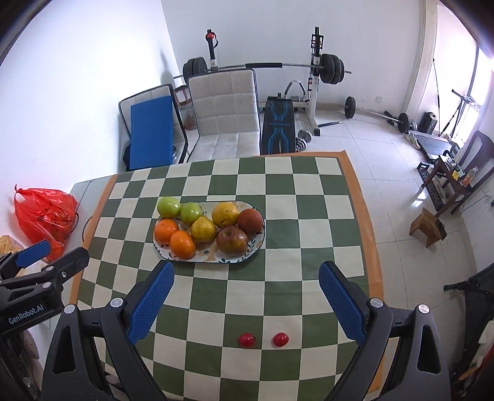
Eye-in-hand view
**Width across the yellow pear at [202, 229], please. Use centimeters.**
Close to 5.4 cm.

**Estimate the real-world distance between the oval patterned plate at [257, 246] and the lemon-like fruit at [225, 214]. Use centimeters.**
I get 9.6 cm.

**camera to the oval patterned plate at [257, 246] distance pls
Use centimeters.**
Close to 39.0 cm.

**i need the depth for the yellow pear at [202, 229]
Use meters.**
Around 0.386 m.

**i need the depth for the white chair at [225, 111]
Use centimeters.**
Looks like 102.3 cm.

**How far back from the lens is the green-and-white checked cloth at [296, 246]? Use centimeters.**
Maybe 40.8 cm.

